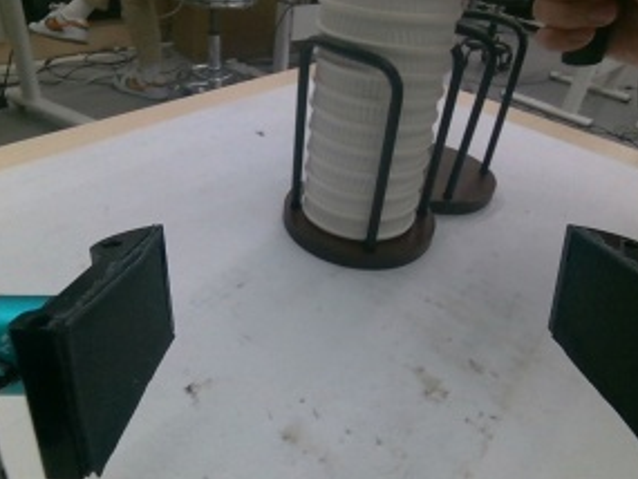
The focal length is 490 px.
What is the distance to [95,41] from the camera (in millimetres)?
2457

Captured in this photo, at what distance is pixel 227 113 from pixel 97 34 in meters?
2.390

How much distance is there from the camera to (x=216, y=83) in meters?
1.996

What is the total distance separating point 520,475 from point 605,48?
0.247 metres

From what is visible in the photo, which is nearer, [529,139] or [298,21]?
[529,139]

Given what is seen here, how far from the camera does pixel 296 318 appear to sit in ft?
0.885

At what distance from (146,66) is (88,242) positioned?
6.591 feet

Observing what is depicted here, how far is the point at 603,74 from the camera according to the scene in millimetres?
2821

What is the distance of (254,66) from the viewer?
2.536 meters

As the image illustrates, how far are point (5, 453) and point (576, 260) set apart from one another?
215 millimetres

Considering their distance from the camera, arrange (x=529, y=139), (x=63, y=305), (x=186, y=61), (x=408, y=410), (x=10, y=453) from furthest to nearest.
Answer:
(x=186, y=61)
(x=529, y=139)
(x=408, y=410)
(x=10, y=453)
(x=63, y=305)

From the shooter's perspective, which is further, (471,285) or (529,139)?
(529,139)

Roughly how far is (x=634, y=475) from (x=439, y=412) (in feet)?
0.292

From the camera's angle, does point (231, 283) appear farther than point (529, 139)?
No

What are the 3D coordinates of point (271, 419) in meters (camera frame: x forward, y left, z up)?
(0.217, 0.021, -0.081)

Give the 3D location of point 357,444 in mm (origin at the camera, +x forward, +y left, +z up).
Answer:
(212, -17, -90)

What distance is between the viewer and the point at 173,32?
8.671ft

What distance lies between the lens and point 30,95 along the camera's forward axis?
1752 mm

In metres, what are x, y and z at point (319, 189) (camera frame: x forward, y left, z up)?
(0.310, 0.000, 0.032)

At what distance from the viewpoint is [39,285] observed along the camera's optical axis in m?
0.266

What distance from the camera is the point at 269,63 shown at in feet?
8.564

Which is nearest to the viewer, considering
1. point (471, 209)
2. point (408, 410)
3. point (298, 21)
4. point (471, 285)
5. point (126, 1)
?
point (408, 410)

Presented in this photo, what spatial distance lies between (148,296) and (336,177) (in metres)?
0.219
